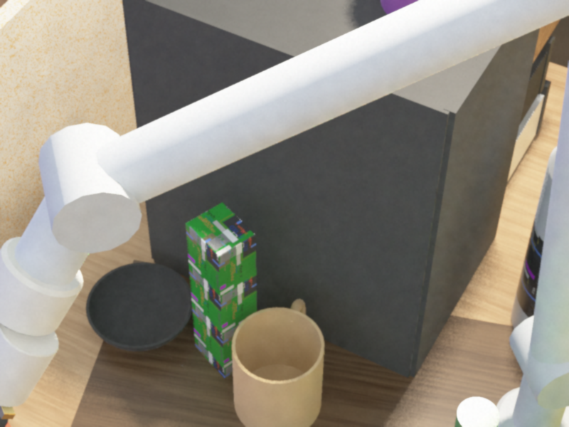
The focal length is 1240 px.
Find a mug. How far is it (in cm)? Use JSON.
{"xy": [278, 358], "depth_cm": 125.8}
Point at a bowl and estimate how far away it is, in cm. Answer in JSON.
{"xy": [139, 306], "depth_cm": 131.4}
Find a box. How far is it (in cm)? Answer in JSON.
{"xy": [220, 282], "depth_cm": 113.9}
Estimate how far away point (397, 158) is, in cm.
104.5
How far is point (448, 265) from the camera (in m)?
1.195
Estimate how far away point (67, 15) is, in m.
1.431
